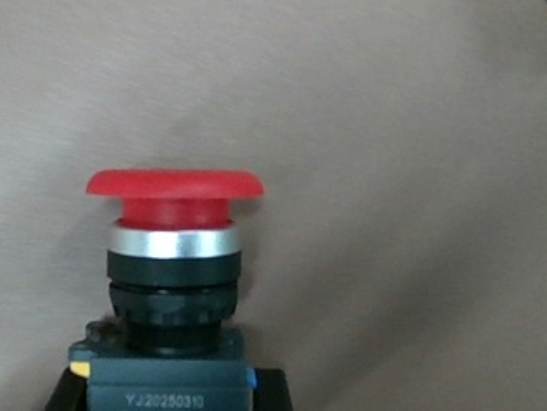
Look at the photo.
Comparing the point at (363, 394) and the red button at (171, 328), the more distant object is the point at (363, 394).
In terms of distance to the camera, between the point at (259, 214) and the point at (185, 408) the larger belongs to the point at (259, 214).
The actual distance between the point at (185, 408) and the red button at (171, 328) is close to 16 mm.
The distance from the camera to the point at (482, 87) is 173 mm.
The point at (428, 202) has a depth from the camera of 171 mm.
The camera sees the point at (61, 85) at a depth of 160 mm.
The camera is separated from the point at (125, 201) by 138 mm.
